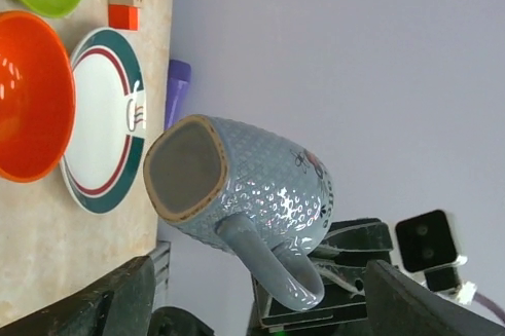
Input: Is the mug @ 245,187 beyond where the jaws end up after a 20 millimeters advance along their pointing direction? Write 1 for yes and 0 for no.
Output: 1
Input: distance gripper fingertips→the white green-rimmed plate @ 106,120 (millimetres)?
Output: approx. 423 millimeters
